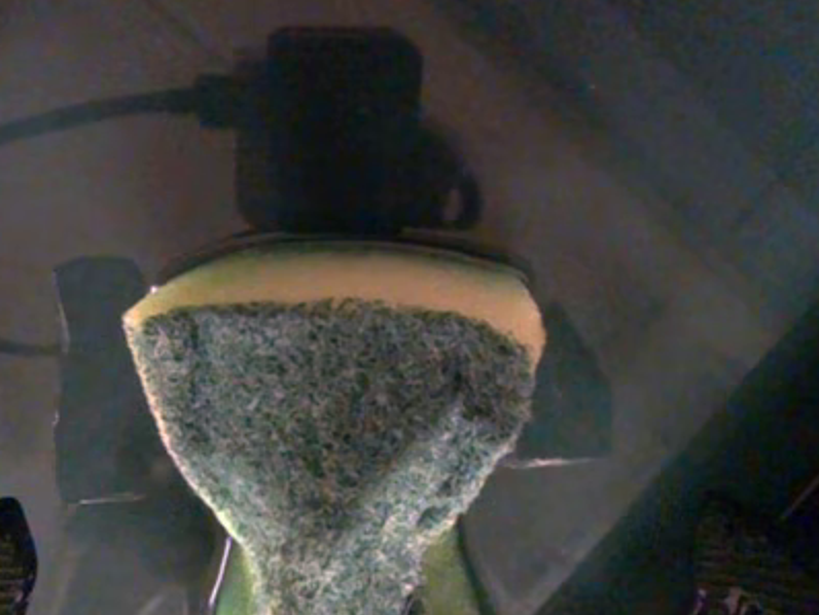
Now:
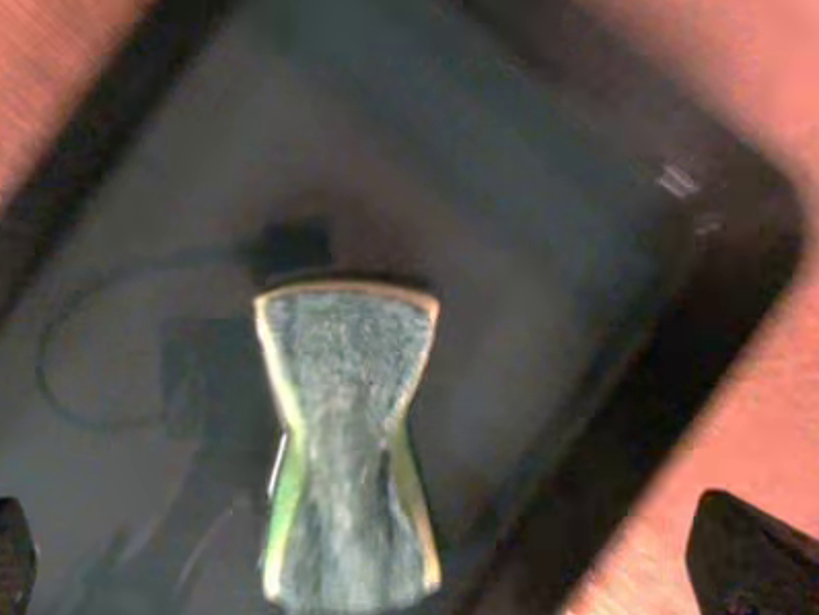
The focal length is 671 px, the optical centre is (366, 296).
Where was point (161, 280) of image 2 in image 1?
out of view
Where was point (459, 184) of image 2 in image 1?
[593, 29]
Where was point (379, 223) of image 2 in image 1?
[412, 121]
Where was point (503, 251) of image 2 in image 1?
[675, 181]
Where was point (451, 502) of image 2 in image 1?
out of view
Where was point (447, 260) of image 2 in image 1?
[556, 200]
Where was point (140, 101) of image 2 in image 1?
out of view
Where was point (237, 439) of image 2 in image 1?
[142, 542]
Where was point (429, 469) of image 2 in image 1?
[499, 587]
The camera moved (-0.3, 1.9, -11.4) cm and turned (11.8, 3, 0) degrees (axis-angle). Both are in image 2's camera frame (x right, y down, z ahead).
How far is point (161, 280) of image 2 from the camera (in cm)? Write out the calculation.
Same point in image 1: out of view, so can't triangulate
Estimated depth ≈ 20.9 cm
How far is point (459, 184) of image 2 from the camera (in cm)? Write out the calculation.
Same point in image 1: (593, 29)
Lens distortion: small
Corrected for the turn = (593, 29) rotated by (-11.8, -3, 0) degrees = (543, 182)
Parallax in x = 543 - 459 = 84 px
Pixels from centre = 543 - 366 = 177 px
Depth = (focal length × move right - pixels from centre × move ahead) / parallax = (671 × (-0.3) - 177 × (-11.4)) / 84 = (-201.3 - (-2017.8)) / 84 = 1816.5 / 84 = 21.6 cm
